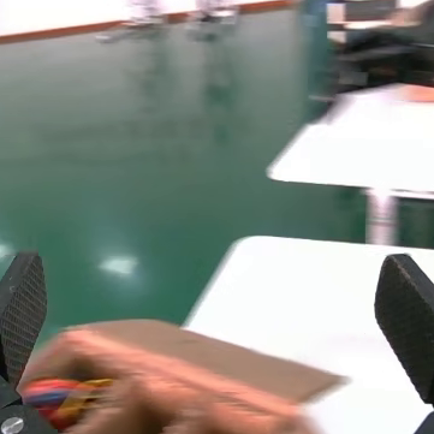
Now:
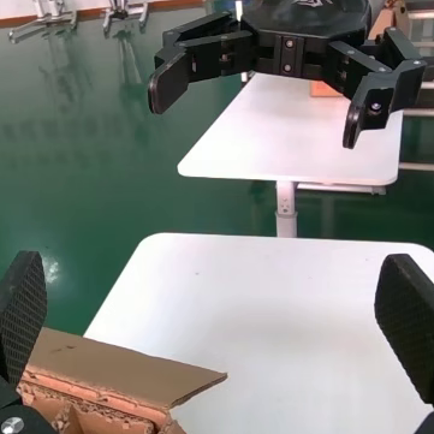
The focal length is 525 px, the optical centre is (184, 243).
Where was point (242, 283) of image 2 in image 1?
[340, 289]
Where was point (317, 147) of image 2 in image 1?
[414, 154]
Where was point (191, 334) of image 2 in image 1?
[289, 337]
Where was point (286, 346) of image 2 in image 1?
[388, 356]
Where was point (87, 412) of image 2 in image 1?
[215, 404]
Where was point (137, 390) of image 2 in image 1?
[262, 385]
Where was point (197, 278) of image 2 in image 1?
[294, 281]
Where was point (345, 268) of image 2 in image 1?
out of view
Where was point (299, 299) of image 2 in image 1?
hidden
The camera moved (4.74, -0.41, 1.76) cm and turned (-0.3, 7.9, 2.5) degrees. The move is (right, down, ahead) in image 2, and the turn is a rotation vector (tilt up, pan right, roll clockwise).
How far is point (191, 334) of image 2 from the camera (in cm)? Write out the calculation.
Match in image 1: (289, 337)
Lens distortion: small
Corrected for the turn = (289, 337) rotated by (0.3, -7.9, -2.5) degrees = (219, 329)
Disparity in x = 219 - 191 = 28 px
Pixels from centre = 219 - 184 = 35 px
Depth = (focal length * move right - pixels from centre * move ahead) / disparity = (525 * 4.74 - 35 * 1.76) / 28 = (2488.5 - 61.6) / 28 = 2426.9 / 28 = 86.7 cm
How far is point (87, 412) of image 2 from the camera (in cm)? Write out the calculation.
Match in image 1: (215, 404)
Lens distortion: small
Corrected for the turn = (215, 404) rotated by (0.3, -7.9, -2.5) degrees = (149, 401)
Disparity in x = 149 - 87 = 62 px
Pixels from centre = 149 - 184 = -35 px
Depth = (focal length * move right - pixels from centre * move ahead) / disparity = (525 * 4.74 - (-35) * 1.76) / 62 = (2488.5 - (-61.6)) / 62 = 2550.1 / 62 = 41.1 cm
